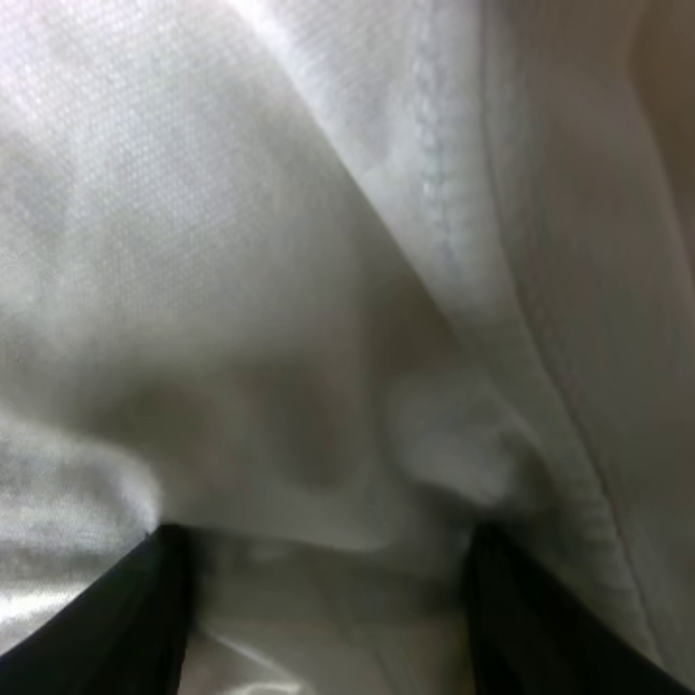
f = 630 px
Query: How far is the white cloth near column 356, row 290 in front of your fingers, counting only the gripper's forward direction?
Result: Ignoring sideways offset, the white cloth near column 356, row 290 is ahead of the fingertips along the approach axis by 11 millimetres.
